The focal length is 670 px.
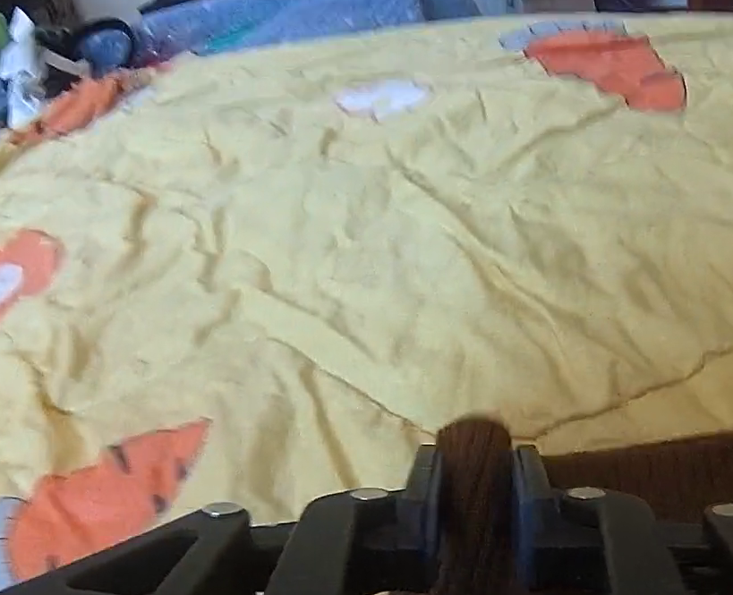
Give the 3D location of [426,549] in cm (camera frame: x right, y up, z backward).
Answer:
(0.8, -3.7, -9.4)

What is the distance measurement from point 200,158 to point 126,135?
0.103 metres

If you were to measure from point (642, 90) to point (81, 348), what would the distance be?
32.3 centimetres

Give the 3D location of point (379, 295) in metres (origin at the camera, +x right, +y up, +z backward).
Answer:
(0.005, 0.001, -0.248)

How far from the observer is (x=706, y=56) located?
37.8 centimetres

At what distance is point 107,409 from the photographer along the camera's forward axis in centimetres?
23.1

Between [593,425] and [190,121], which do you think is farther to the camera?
[190,121]

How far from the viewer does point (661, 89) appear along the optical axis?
0.347m

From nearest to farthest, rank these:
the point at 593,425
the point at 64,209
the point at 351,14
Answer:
1. the point at 593,425
2. the point at 64,209
3. the point at 351,14

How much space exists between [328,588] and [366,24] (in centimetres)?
70.9

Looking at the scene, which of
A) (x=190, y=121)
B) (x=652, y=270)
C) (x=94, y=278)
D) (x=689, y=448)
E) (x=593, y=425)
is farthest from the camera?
(x=190, y=121)

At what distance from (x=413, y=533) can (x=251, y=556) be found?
0.024 m

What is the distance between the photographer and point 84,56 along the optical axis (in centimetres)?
81.7

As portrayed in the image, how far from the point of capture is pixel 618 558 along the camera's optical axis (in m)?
0.075

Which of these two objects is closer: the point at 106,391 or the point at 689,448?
the point at 689,448

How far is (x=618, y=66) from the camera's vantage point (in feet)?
1.252

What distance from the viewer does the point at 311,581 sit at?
76 mm

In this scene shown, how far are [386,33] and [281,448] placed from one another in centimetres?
42.7

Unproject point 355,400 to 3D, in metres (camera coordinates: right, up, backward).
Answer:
(-0.004, -0.032, -0.210)

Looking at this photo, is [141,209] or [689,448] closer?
[689,448]

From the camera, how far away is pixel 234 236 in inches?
12.09

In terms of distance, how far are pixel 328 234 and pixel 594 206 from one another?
0.115m

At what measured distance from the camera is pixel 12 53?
58.3 cm
